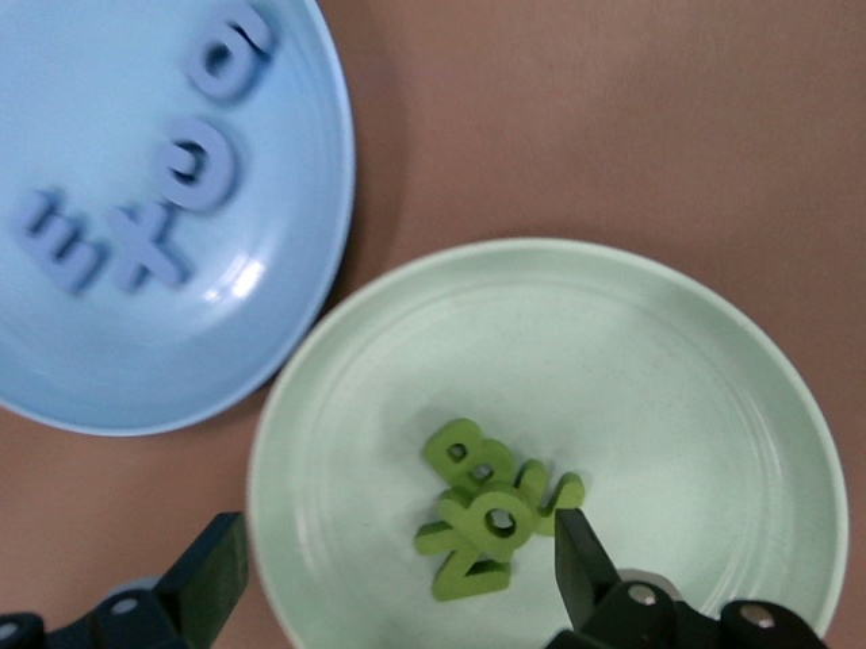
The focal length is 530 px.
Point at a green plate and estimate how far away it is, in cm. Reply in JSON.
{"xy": [702, 364], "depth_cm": 17.8}
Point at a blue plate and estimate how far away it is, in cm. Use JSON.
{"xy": [96, 122], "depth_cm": 20.0}
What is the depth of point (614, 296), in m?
0.18
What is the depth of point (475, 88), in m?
0.18
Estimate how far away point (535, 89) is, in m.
0.18
